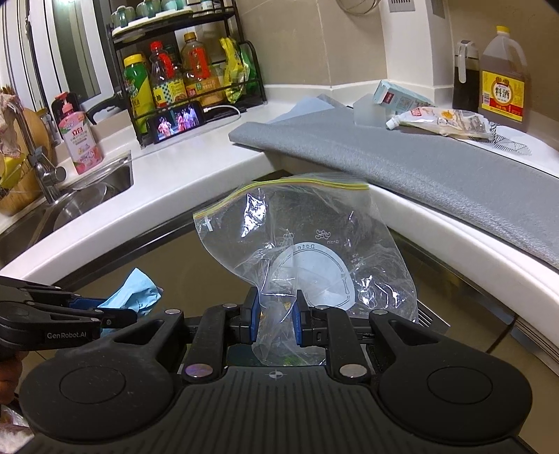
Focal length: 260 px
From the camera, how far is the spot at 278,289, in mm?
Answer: About 146 mm from the camera.
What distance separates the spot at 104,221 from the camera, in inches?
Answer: The depth is 12.6 in.
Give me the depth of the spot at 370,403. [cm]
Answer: About 4.5 cm from the camera.
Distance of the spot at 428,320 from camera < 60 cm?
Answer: Yes
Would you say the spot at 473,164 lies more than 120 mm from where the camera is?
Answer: Yes
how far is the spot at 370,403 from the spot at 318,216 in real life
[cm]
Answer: Around 14.5 cm.
